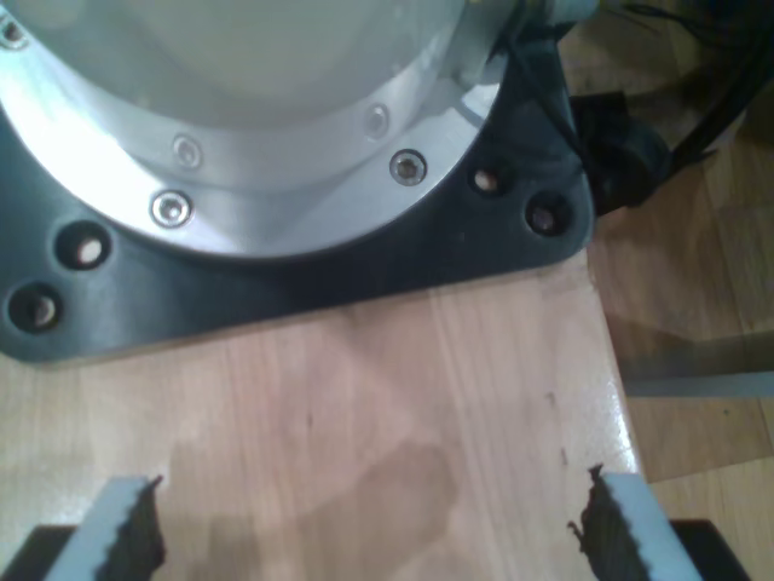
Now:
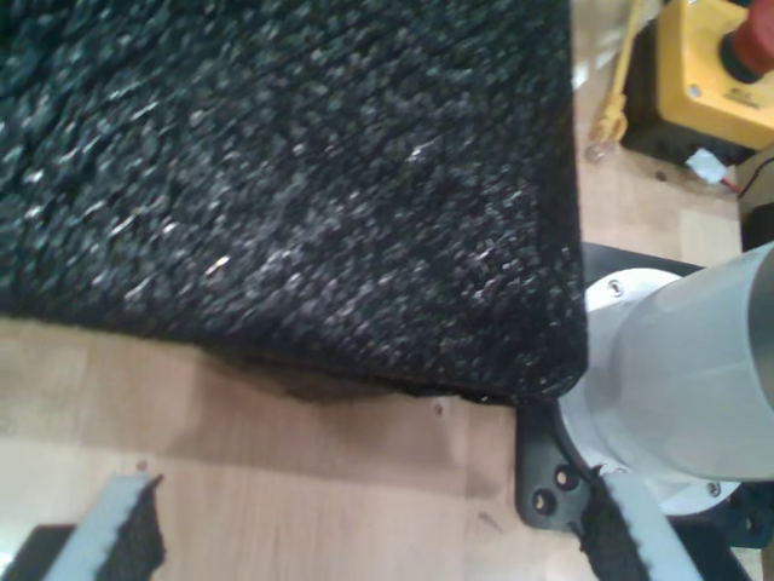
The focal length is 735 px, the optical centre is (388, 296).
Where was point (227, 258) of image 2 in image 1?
out of view
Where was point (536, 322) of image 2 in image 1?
out of view
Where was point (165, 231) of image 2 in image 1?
out of view
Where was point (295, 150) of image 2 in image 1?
out of view
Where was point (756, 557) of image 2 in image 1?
[580, 277]
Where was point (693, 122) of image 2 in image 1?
out of view
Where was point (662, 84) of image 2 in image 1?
out of view
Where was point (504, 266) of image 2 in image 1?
out of view
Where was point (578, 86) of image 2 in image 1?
out of view
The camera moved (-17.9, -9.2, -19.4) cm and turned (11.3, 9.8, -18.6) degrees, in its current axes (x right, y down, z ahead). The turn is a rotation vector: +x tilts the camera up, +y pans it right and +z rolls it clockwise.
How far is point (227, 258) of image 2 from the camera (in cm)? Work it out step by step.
Same point in image 1: out of view, so can't triangulate
Depth ≈ 23.0 cm
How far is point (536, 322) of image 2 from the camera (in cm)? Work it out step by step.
Same point in image 1: out of view, so can't triangulate
Depth ≈ 26.3 cm
